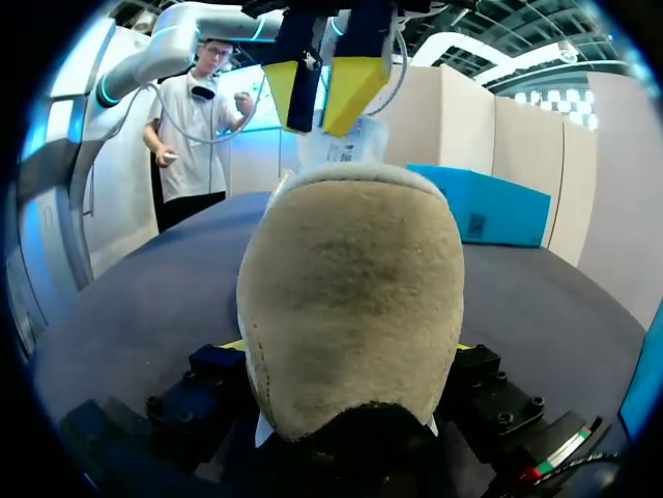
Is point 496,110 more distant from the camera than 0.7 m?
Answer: yep
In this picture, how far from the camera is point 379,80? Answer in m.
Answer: about 0.073 m
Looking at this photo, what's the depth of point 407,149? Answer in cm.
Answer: about 159.0 cm
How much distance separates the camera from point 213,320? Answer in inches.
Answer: about 6.4 in
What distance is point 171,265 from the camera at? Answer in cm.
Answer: about 24.4 cm
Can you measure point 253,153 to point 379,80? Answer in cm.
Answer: about 195.5 cm
